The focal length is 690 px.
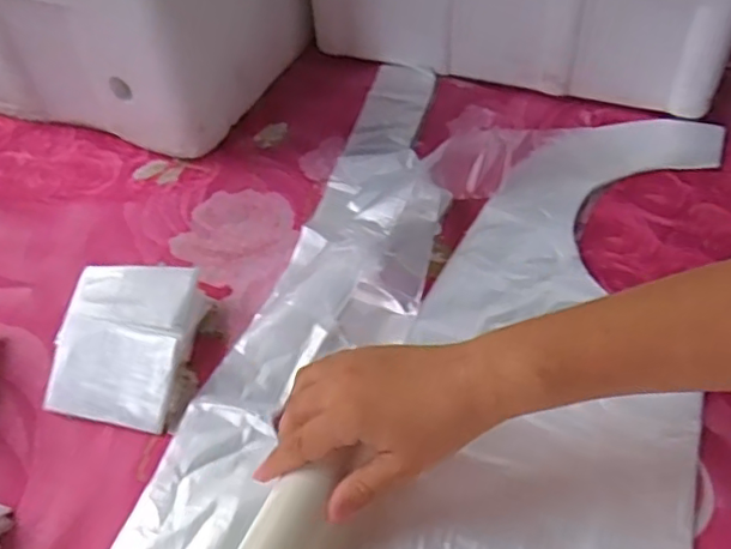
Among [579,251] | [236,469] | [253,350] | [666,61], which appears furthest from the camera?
[666,61]

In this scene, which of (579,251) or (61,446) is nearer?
(61,446)

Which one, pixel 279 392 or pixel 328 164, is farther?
pixel 328 164

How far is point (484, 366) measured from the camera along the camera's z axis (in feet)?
1.17

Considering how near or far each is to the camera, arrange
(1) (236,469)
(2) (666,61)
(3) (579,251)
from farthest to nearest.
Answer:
(2) (666,61)
(3) (579,251)
(1) (236,469)

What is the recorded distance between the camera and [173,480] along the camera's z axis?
421mm

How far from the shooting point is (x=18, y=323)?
51.6 centimetres

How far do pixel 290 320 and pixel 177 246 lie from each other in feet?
0.46

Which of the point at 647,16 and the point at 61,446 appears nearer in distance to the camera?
the point at 61,446

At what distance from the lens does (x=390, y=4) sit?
0.65 m

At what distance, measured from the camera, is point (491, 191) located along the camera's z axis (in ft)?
1.87

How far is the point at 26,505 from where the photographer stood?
419 mm

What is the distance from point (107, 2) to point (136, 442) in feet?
1.09

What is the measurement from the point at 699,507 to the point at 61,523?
0.37 meters

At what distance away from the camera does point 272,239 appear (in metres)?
0.56

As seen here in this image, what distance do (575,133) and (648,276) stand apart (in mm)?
158

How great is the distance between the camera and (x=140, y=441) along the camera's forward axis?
1.454ft

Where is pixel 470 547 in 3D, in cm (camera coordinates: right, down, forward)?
(5.9, 15.3, 38.5)

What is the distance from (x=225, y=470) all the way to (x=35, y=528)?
116mm

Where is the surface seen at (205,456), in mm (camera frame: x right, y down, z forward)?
(-99, 113, 427)

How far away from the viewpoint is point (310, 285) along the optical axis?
1.628 ft

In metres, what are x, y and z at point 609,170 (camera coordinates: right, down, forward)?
(0.208, -0.089, 0.587)

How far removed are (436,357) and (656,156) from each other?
1.143ft
